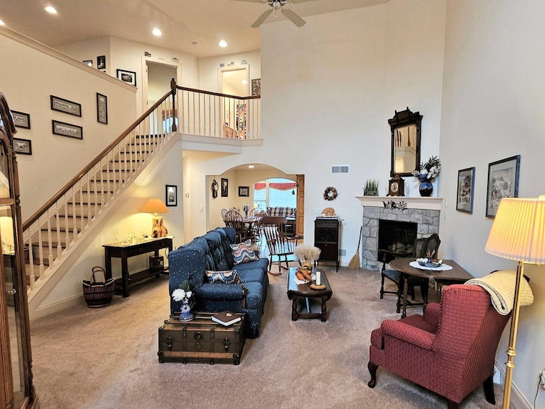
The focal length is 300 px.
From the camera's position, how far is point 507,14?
268 centimetres

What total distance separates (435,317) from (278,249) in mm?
5214

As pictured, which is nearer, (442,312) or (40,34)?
(442,312)

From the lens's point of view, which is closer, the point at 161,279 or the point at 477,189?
the point at 477,189

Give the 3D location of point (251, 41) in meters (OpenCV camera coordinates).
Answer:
(-0.51, -4.23, 8.12)

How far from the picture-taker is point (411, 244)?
5.52 meters

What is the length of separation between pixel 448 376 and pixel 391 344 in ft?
1.35

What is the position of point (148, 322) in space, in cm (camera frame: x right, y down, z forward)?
(-153, 146, 368)

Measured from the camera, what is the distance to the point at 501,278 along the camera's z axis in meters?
1.86

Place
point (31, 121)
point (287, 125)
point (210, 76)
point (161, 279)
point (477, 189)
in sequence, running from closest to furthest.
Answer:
point (477, 189) < point (31, 121) < point (161, 279) < point (287, 125) < point (210, 76)

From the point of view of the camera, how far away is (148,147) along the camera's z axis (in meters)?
6.07

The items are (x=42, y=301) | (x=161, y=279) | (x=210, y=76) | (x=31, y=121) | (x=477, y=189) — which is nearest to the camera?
(x=477, y=189)

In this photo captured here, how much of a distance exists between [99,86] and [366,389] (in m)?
6.42

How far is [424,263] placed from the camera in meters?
3.44

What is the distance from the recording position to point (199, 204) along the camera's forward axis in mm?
8394

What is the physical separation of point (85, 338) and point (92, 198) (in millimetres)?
2766

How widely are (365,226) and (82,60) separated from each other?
827 centimetres

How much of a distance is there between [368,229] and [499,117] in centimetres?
368

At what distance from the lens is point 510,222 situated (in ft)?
4.86

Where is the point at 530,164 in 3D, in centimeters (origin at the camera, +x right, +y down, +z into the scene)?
(193, -29, 218)

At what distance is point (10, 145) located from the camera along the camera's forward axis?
79.7 inches

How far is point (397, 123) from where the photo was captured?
227 inches

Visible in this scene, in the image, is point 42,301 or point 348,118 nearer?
point 42,301
